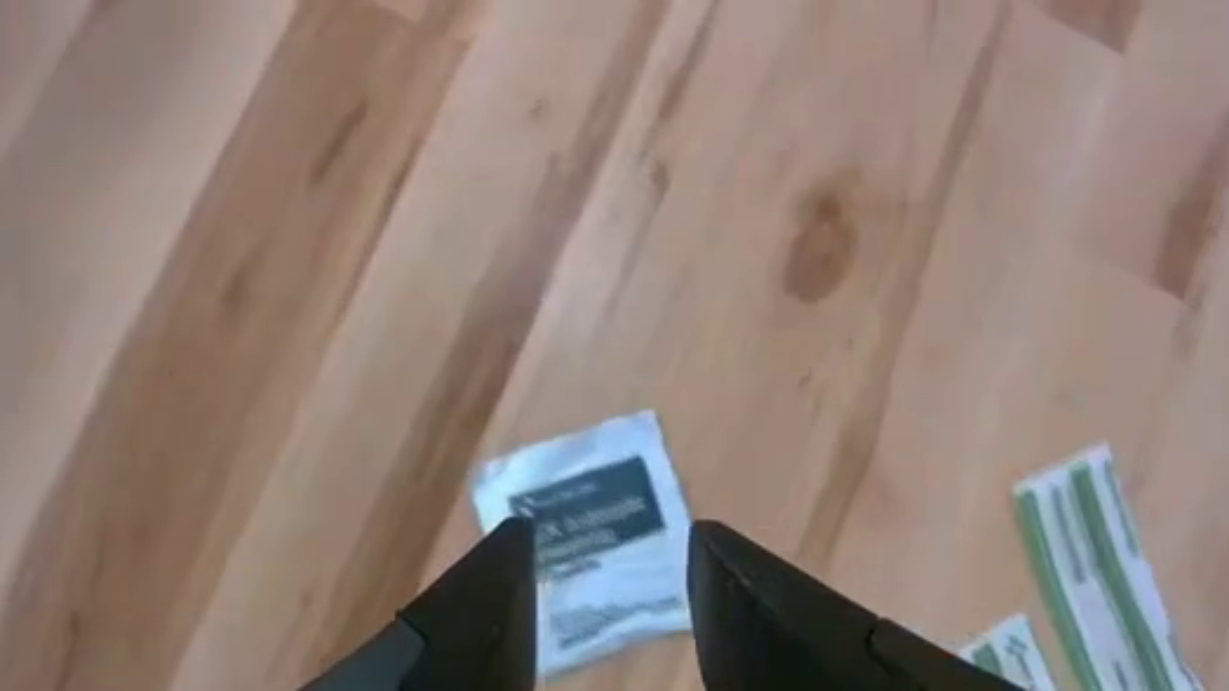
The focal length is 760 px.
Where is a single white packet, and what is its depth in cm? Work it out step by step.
Location: (588, 539)
Edges: (556, 437), (627, 644)
Size in pixels = √((627 - 556)² + (644 - 437)²) = 219 px
Actual size ≈ 5.6 cm
Distance from the camera = focal length · actual size / size in pixels = 760 · 5.6 / 219 = 19.4 cm
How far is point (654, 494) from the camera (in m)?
0.198
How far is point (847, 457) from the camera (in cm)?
20.9
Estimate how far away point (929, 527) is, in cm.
21.1
